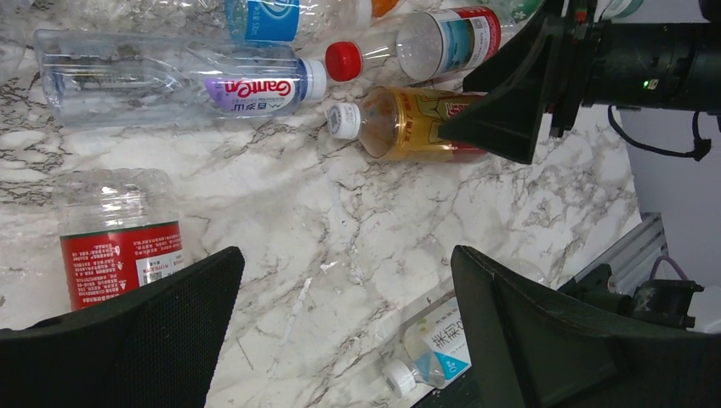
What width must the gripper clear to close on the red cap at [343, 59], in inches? 1.2
